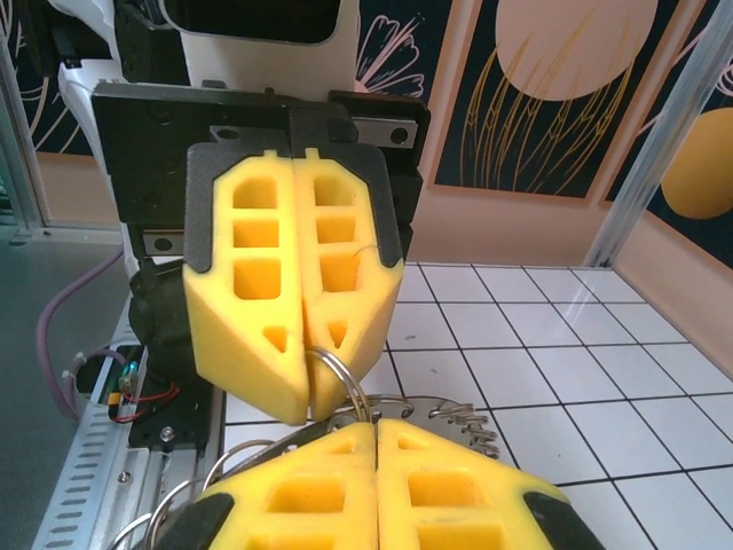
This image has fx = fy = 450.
Of the surface at [194, 385] and the surface at [156, 316], the one nearer the lens is the surface at [156, 316].
Comparing the surface at [428, 372] and the surface at [577, 488], the smaller distance from the camera belongs to the surface at [577, 488].
From where the picture was taken, the surface at [97, 92] is about 0.117 m away.
Going straight from the surface at [194, 385] to the surface at [535, 267] covers 0.618 m.
Along the camera's viewing axis, the surface at [361, 376] is 0.110 m out.
In camera coordinates, the surface at [535, 267] has a depth of 0.825 m.
The surface at [97, 92] and the surface at [361, 376] are 0.101 m apart.
